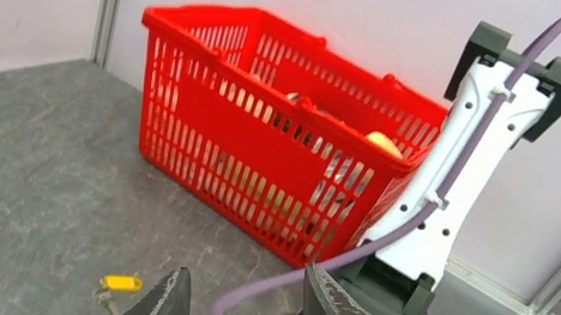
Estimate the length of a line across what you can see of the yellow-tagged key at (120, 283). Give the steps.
Real size ~ 4.9 cm
Edge pixels: (101, 283), (142, 283)
Size in the image = 142 - 101 = 41 px
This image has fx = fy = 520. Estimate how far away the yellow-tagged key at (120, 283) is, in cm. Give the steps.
Depth = focal length * real size / size in the image = 520 * 4.9 / 41 = 62.1 cm
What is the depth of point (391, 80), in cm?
87.4
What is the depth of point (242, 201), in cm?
78.1
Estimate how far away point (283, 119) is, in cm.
67.4
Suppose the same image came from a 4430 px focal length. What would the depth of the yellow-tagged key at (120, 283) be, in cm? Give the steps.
Depth = focal length * real size / size in the image = 4430 * 4.9 / 41 = 529.4 cm
